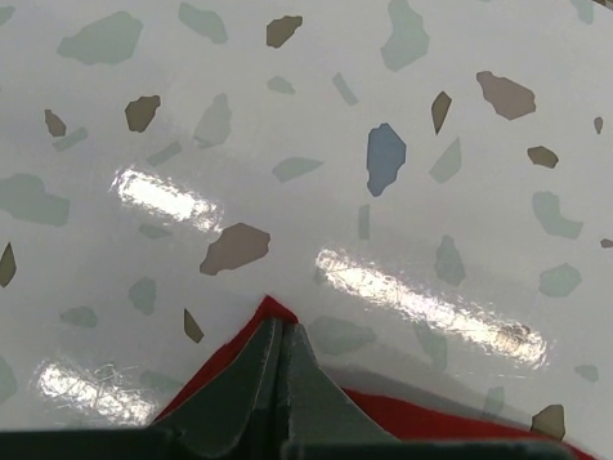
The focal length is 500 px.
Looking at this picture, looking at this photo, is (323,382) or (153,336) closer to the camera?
(323,382)

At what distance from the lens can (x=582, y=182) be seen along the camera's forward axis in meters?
0.159

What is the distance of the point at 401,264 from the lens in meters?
0.155

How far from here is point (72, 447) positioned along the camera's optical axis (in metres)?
0.033

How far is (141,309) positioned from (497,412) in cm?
11.6

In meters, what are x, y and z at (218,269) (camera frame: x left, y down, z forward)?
(0.027, 0.012, 0.152)

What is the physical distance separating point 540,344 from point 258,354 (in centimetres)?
9.7

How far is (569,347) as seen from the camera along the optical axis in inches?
6.24

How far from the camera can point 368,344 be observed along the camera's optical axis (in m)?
0.154

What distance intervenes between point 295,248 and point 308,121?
3.8cm

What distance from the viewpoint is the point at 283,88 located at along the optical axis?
0.153 meters

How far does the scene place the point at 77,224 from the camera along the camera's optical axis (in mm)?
149

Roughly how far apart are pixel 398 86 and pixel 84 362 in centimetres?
12.7

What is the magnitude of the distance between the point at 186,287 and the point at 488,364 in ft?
0.320

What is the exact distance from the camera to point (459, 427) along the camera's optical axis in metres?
0.155

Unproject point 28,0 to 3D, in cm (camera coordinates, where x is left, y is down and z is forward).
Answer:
(8.1, -6.7, 14.9)

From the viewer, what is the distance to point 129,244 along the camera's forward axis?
0.492 ft

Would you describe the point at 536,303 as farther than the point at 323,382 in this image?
Yes

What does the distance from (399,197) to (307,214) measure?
0.095 ft

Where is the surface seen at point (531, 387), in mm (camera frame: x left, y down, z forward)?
(-72, 50, 158)
